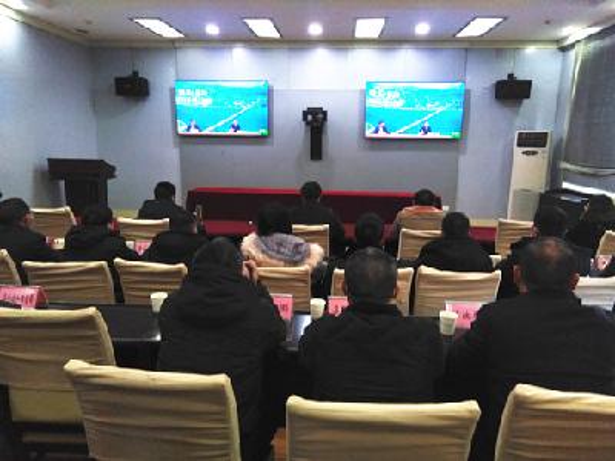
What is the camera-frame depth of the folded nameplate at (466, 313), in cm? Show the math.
Edges: (445, 305), (482, 305)
Real span across the line of sight ≈ 16.7 cm
Span in pixels = 482 - 445 = 37 px
Focal length ≈ 440 px
Depth = focal length × real span / span in pixels = 440 × 16.7 / 37 = 198.6 cm
